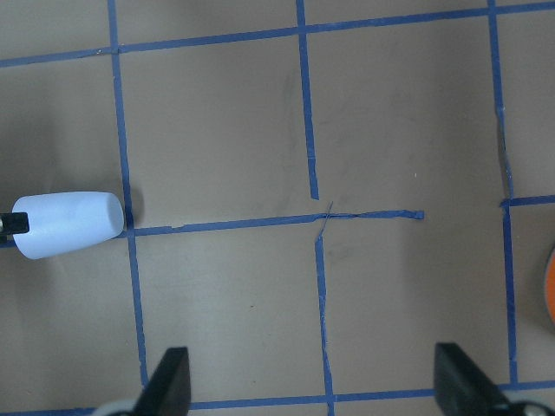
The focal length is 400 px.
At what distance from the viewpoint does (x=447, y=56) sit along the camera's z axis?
1.660 feet

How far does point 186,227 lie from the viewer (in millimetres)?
533

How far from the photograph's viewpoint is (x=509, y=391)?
526mm

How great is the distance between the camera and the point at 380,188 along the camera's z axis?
0.520 meters

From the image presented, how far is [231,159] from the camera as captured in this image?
525 millimetres

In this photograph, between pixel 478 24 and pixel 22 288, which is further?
pixel 22 288

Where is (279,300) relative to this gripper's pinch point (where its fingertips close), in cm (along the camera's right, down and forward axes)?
(-1.1, 6.4, 37.3)

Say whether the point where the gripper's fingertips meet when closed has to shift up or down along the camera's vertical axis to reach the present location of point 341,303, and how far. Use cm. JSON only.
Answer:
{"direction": "down", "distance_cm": 6.8}

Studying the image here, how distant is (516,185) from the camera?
51.1 cm

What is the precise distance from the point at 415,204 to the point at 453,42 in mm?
208

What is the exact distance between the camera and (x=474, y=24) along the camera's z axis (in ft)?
1.646

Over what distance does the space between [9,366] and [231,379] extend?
31.0 centimetres

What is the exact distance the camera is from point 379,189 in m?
0.520

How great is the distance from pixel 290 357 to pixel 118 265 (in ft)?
0.855

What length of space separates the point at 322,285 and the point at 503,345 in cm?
24.8

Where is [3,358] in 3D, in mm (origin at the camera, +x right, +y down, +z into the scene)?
(-381, 208, 553)

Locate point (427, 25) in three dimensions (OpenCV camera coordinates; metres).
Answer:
(0.186, -0.229, 0.505)

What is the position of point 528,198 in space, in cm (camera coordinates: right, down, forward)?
(31.7, -1.3, 51.1)

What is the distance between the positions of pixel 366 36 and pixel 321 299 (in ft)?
1.121

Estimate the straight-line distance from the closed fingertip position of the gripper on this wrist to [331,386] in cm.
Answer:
42.1

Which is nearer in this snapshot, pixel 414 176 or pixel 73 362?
pixel 414 176

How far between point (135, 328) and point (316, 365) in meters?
0.248

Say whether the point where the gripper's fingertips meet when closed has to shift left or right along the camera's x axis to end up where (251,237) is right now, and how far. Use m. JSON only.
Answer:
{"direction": "left", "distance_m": 0.048}

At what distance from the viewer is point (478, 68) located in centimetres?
50.5
